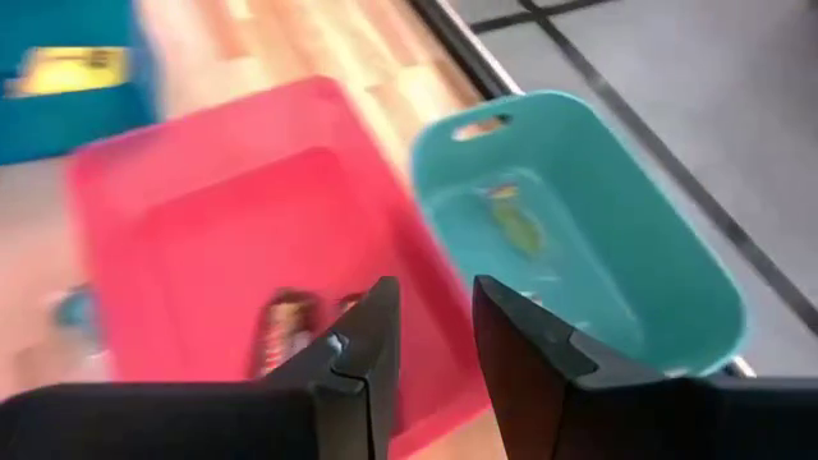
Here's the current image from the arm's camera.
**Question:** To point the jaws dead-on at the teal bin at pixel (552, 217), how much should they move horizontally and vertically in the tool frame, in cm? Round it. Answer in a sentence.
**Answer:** Aligning the claw with the teal bin at pixel (552, 217) in the gripper frame takes 11 centimeters to the right and 6 centimeters down.

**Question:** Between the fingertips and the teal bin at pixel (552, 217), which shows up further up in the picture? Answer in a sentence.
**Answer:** In the picture, the teal bin at pixel (552, 217) appears further up.

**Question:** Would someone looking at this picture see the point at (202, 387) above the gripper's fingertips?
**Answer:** No.

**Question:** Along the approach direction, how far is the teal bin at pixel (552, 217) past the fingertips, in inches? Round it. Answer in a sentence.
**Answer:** In the gripper's forward direction, the gap from the tips to the teal bin at pixel (552, 217) measures 9 inches.

